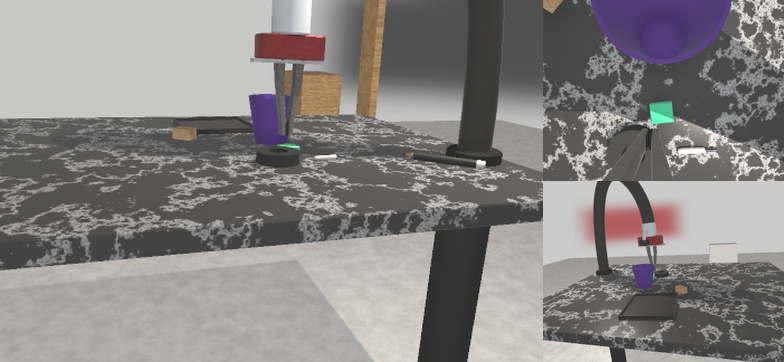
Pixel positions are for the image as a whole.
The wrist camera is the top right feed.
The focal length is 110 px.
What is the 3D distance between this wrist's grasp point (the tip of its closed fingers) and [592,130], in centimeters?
10.0

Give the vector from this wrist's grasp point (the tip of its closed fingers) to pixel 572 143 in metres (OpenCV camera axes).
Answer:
(-0.123, 0.030, 0.040)

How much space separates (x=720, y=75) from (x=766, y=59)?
0.069 m

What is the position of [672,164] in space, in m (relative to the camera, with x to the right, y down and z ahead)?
(0.013, 0.115, 0.171)

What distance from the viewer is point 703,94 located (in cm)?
16.2

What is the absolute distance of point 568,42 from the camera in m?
0.156

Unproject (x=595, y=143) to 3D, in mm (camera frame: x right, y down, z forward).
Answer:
(-103, 81, 168)

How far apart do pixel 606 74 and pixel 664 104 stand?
9.4 centimetres

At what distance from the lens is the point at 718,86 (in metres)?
0.161

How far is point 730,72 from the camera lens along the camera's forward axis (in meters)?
0.159

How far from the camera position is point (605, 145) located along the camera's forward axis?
168 millimetres

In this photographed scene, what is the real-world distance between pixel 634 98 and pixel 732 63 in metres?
0.149

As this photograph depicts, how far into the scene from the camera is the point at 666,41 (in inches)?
5.98

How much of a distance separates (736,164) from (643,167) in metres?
0.142

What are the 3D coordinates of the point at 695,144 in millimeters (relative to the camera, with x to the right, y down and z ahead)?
(49, 81, 168)

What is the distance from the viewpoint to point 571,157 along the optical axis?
6.69 inches

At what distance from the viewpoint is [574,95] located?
0.531ft

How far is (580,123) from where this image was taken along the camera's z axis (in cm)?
16.6

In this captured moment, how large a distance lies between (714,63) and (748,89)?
0.204ft

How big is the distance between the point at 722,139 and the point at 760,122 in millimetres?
61

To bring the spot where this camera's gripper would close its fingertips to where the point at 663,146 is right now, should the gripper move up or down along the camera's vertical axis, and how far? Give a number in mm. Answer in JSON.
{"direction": "down", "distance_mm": 34}
